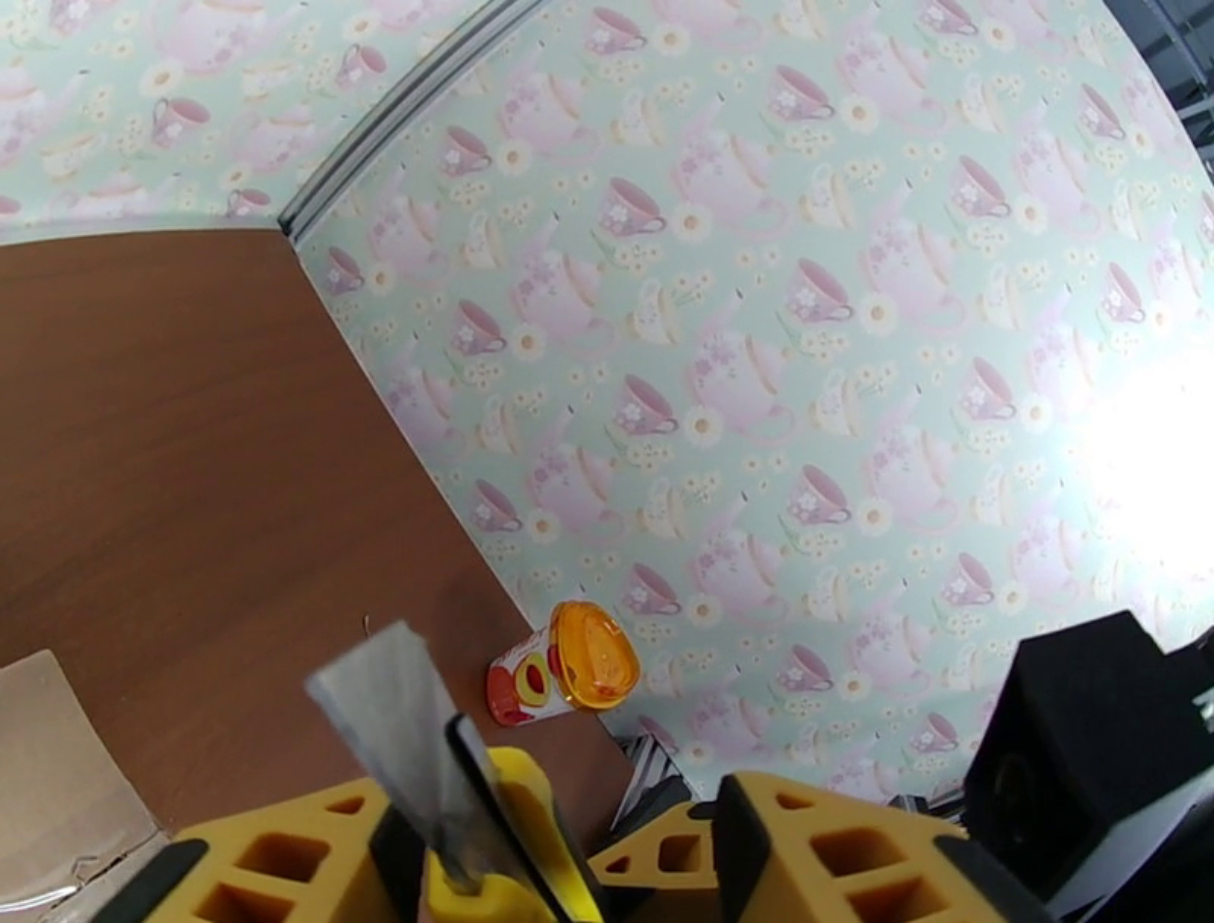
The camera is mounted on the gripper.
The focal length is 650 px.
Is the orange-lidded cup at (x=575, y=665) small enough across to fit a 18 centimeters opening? Yep.
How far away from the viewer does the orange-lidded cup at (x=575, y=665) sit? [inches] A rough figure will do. About 19 inches.
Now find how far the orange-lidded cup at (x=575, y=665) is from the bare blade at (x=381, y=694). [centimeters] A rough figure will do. Looks like 43 centimeters.
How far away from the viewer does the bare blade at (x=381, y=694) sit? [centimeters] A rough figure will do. 6 centimeters, roughly.
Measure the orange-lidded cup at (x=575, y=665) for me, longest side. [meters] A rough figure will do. 0.12 meters or so.
